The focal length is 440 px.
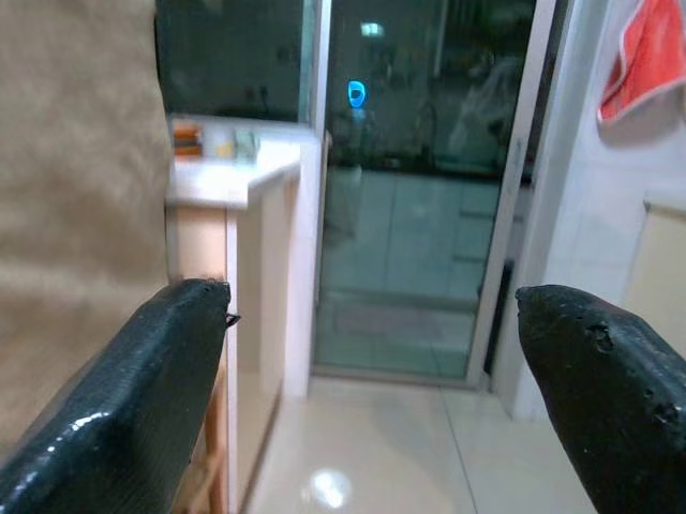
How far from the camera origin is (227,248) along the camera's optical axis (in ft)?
2.362

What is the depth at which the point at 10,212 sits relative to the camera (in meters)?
0.296

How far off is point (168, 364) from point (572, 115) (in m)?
1.210

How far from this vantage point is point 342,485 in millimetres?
1032

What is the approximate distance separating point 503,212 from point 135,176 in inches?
41.54

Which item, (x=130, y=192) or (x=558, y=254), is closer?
(x=130, y=192)

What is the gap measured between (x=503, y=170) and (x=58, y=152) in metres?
1.143

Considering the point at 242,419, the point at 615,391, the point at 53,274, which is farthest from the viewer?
the point at 242,419

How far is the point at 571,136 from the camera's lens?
3.493 feet

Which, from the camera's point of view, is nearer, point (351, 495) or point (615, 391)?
point (615, 391)

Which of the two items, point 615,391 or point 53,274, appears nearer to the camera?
point 615,391

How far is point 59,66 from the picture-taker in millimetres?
330

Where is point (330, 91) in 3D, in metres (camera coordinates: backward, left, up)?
(-1.126, 0.032, 0.411)

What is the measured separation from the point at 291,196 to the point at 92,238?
28.88 inches

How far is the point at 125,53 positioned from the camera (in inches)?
16.66

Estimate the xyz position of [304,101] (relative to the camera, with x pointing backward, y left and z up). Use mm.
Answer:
(-1126, 99, 386)

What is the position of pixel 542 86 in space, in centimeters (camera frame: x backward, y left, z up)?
(-114.1, -52.9, 43.1)

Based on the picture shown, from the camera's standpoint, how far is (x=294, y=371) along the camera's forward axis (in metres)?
1.256

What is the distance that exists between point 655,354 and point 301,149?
1070 mm

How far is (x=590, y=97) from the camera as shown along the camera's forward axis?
101.2 cm

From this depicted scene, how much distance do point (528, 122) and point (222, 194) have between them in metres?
0.886

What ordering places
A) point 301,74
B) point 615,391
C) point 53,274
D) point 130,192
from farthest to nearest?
point 301,74 > point 130,192 > point 53,274 > point 615,391

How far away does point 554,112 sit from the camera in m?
1.121
